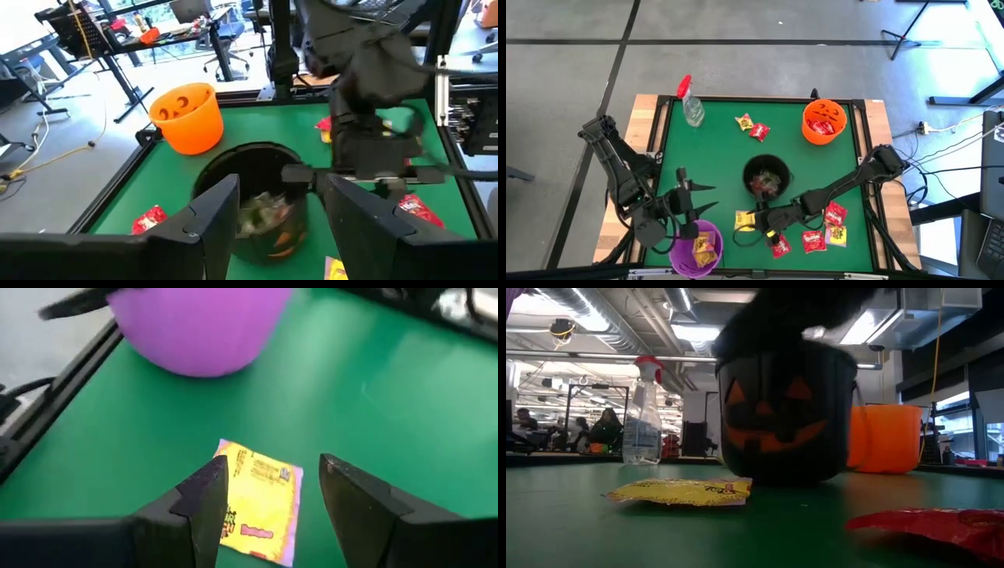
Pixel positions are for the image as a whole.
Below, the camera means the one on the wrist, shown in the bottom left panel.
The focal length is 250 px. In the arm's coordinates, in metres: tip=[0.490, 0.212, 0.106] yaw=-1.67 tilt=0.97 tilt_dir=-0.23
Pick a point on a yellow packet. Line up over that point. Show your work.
Yellow packet: pixel (258, 498)
Where the gripper would land: (238, 523)
Offset right in the image: about 0.016 m
Offset up in the image: about 0.020 m
Image right, in the arm's axes = (cos(yaw), sin(yaw)) = (cos(-1.67), sin(-1.67)) = (-0.099, -0.995)
Image up, in the arm's axes = (-sin(yaw), cos(yaw)) = (0.995, -0.099)
Move = offset right * image right + offset up * image up = 0.016 * (-0.099, -0.995) + 0.020 * (0.995, -0.099) = (0.018, -0.018) m
Goal = tip + move = (0.490, 0.212) + (0.018, -0.018) = (0.508, 0.194) m
Length of the move = sqrt(0.018^2 + (-0.018)^2) = 0.025 m
Lined up to begin with (within 0.02 m)? 0.025 >= 0.02, so no
